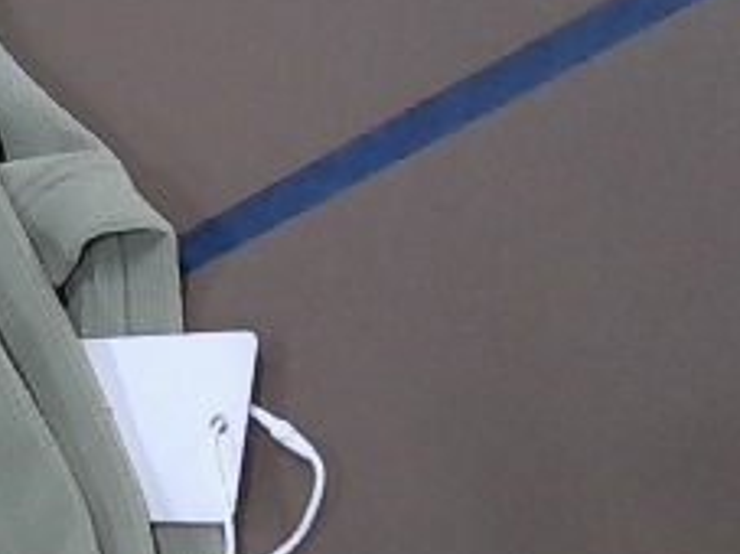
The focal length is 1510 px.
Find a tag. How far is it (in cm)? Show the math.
Location: (167, 382)
Opposite edges: (169, 337), (169, 523)
Apparent size = 523 - 337 = 186 px
Actual size: about 4.0 cm
Depth = focal length * actual size / apparent size = 1510 * 4.0 / 186 = 32.5 cm
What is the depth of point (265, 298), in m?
0.310
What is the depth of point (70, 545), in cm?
31.0
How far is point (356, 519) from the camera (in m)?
0.285
